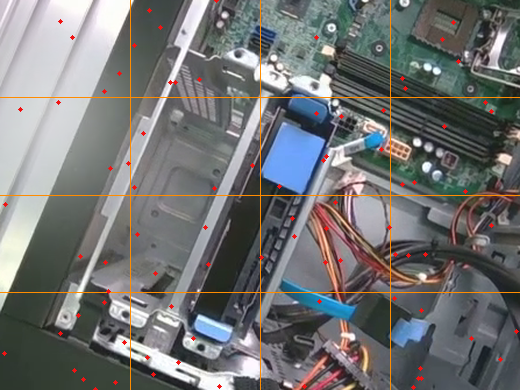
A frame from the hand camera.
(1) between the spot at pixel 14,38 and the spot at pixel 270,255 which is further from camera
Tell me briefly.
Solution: That would be the spot at pixel 14,38.
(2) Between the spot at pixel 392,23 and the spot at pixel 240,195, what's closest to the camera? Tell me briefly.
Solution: Should be the spot at pixel 240,195.
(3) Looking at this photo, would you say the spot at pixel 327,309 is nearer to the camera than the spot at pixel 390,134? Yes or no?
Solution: Yes
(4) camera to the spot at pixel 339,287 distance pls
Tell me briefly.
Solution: 0.286 m from the camera.
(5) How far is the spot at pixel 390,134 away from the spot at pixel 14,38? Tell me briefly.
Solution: roughly 0.299 m
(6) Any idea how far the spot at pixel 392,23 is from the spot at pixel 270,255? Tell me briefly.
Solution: About 0.232 m apart.
